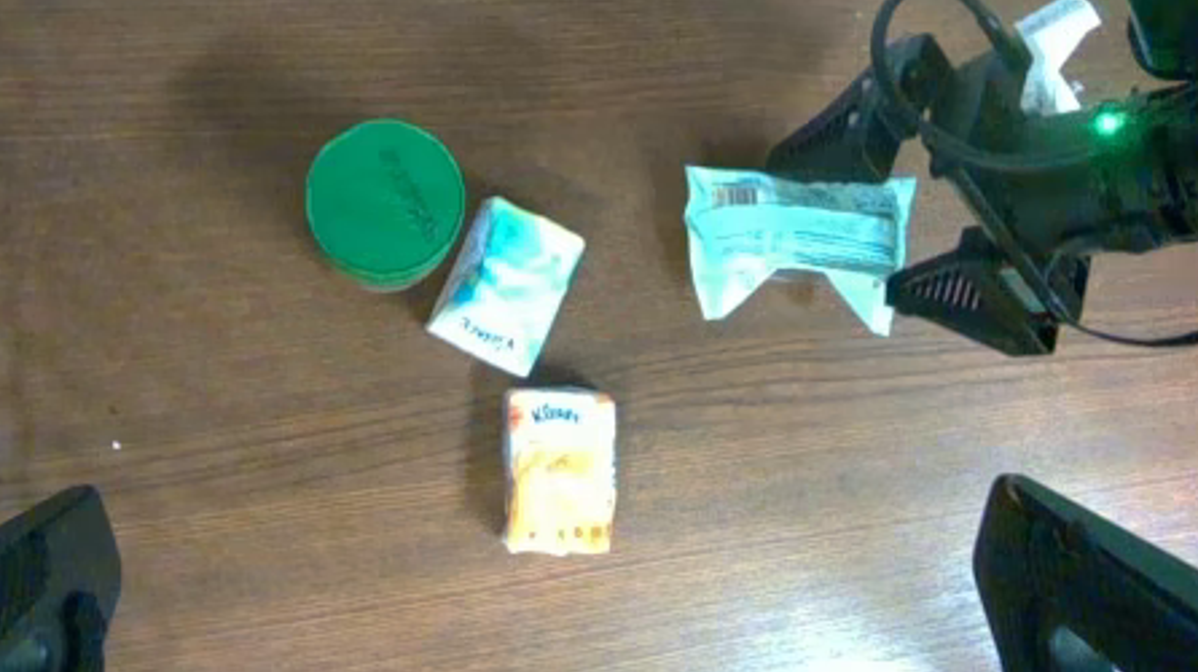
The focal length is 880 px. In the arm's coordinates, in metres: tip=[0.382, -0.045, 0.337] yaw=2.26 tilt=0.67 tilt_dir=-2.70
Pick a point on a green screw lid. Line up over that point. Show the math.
Green screw lid: pixel (385, 192)
Going straight down, the gripper lands at: (419, 421)
Offset right in the picture ≈ -0.021 m
Offset up in the picture ≈ 0.095 m
Picture right, in the arm's axes = (cos(yaw), sin(yaw)) = (cos(2.26), sin(2.26)) = (-0.636, 0.772)
Picture up, in the arm's axes = (-sin(yaw), cos(yaw)) = (-0.772, -0.636)
Move = offset right · picture right + offset up · picture up = -0.021 · (-0.636, 0.772) + 0.095 · (-0.772, -0.636) = (-0.060, -0.077) m
New position = tip + move = (0.382, -0.045) + (-0.060, -0.077) = (0.322, -0.122) m
Distance to move = √((-0.060)² + (-0.077)²) = 0.098 m
Lined up to begin with (within 0.02 m)? 0.098 ≥ 0.02, so no
